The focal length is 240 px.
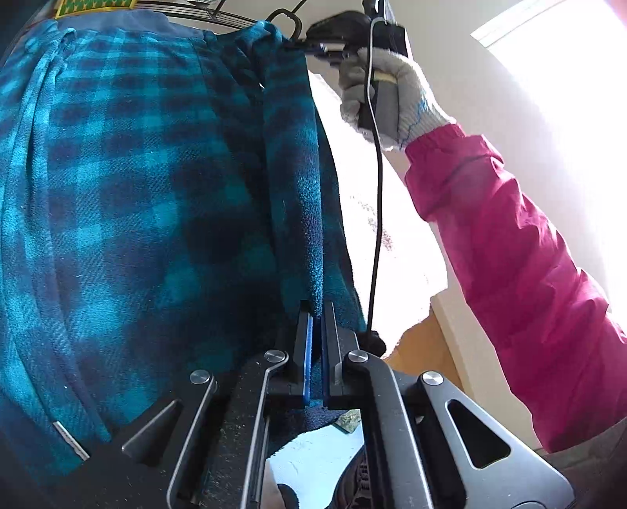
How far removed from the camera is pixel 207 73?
22.0 centimetres

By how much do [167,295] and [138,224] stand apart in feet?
0.166

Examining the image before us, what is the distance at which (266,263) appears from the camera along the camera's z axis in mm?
169

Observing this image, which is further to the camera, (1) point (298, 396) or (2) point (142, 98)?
(2) point (142, 98)

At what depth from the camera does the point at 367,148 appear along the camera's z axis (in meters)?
0.449

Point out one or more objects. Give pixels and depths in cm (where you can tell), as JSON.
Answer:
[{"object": "black cable", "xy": [380, 219]}, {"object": "pink sleeve", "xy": [510, 266]}, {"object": "plaid fleece garment", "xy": [129, 188], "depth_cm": 12.7}]

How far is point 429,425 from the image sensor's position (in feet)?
0.167

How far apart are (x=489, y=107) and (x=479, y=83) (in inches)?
4.61

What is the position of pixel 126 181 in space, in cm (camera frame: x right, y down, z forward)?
(-13.2, -5.0, 12.6)

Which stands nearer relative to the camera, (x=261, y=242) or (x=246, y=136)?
(x=261, y=242)

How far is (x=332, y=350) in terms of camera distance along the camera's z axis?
88 millimetres

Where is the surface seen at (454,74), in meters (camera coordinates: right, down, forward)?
(0.608, -0.767, 0.690)

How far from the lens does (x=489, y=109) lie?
655 millimetres

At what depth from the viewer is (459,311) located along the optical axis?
0.943 m

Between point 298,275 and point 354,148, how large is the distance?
348 mm

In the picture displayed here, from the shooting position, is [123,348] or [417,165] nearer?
[123,348]

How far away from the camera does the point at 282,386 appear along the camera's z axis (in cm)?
6.9

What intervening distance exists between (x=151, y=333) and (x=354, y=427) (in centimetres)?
58.2
